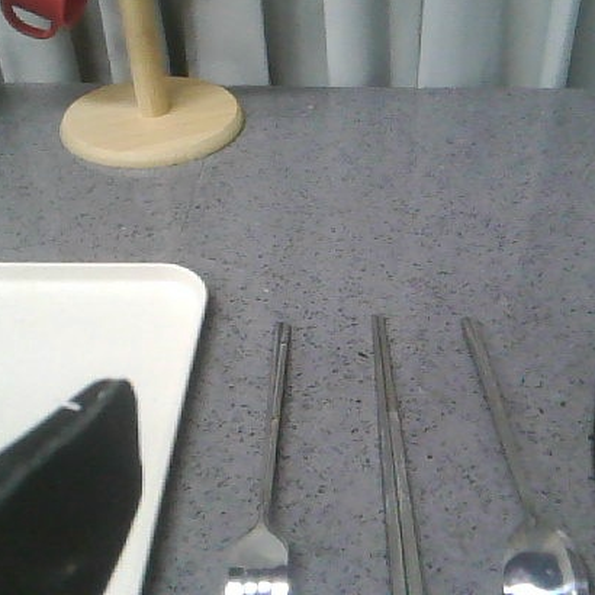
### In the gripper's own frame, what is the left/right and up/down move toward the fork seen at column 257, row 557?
0.047 m to the left, 0.168 m down

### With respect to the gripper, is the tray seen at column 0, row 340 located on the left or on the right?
left

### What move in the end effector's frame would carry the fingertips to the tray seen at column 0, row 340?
0.205 m to the left, 0.128 m down, 0.256 m forward

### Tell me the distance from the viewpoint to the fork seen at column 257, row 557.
approximately 0.307 m

